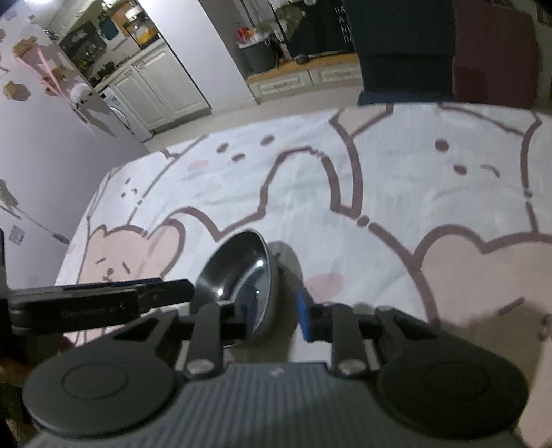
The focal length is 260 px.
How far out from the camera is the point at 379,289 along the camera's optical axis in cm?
22.5

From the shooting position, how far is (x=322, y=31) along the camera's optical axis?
4.559 feet

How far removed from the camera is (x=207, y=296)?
0.232 meters

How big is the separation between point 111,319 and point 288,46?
2.065m

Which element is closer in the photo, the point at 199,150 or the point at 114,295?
the point at 114,295

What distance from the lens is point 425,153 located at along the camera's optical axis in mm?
276

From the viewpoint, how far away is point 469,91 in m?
1.120

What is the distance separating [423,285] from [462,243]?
6.3 centimetres

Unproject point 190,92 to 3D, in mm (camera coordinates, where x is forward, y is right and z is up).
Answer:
(2001, -786, 1299)

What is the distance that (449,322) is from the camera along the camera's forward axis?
0.183 meters

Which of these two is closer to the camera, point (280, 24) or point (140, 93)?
point (280, 24)

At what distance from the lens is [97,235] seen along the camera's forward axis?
480 mm

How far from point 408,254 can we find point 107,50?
3396 millimetres

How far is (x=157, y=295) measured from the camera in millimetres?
183

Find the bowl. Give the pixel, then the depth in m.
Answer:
[242, 278], 0.243 m

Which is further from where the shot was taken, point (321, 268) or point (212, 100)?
point (212, 100)

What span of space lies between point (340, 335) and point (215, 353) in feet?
0.123

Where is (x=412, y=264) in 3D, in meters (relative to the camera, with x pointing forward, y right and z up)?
(0.223, 0.132, -0.030)
